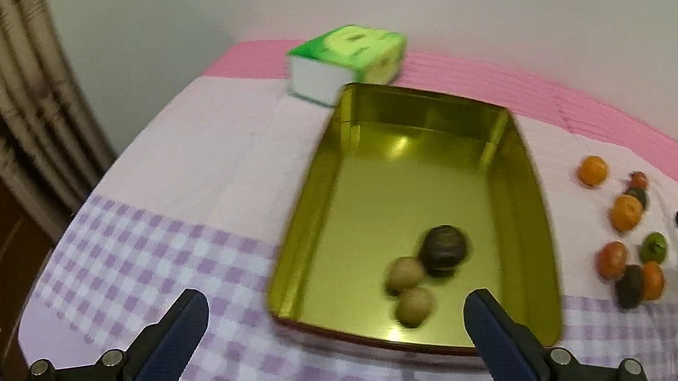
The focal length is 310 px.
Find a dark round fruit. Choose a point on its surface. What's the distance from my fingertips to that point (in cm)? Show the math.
Where the fingertips would meet: at (336, 283), depth ≈ 13.1 cm
Dark round fruit: at (443, 247), depth ≈ 19.9 cm
Ahead = object depth - fingertip depth = 19.9 - 13.1 = 6.8 cm
Right of the fingertips ≈ 7.3 cm
Down from the fingertips ≈ -0.5 cm
Distance = √(ahead² + right² + down²) = √(6.8² + 7.3² + (-0.5)²) = 10.0 cm
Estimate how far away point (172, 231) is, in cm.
23.8
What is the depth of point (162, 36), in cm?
52.3
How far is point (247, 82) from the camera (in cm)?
39.6
